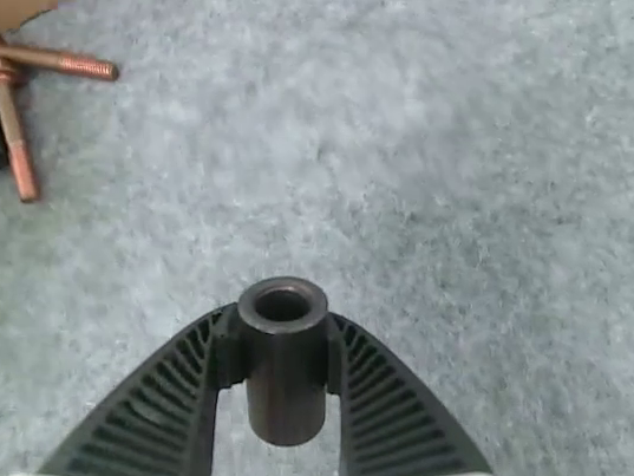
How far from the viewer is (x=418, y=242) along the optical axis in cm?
23.4

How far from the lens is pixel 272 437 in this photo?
13.2 centimetres

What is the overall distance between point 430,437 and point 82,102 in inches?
9.79

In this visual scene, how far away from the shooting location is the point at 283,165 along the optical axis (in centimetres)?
25.0

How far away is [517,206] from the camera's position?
0.768ft

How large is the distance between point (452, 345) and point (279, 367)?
0.123 metres

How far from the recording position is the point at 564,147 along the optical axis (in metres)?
0.239

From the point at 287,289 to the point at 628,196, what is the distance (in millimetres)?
177

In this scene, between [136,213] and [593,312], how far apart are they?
0.205m

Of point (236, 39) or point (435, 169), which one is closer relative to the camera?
point (435, 169)

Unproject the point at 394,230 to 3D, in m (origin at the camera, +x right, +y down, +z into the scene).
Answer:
(0.035, -0.003, 0.236)

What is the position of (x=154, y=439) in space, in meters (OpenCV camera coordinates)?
(-0.027, 0.033, 0.087)

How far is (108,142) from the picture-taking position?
262mm

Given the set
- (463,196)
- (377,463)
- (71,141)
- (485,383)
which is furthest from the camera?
(71,141)

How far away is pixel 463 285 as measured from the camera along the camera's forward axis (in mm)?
227

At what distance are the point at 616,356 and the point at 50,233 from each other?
0.253 meters

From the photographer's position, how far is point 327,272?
23.4cm

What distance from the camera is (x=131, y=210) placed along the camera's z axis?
25.1 centimetres

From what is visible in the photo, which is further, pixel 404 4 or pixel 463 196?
pixel 404 4

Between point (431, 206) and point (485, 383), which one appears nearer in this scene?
point (485, 383)

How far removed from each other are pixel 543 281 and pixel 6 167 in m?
0.257

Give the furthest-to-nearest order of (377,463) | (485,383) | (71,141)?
1. (71,141)
2. (485,383)
3. (377,463)

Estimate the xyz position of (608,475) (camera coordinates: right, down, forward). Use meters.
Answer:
(0.110, 0.090, 0.202)
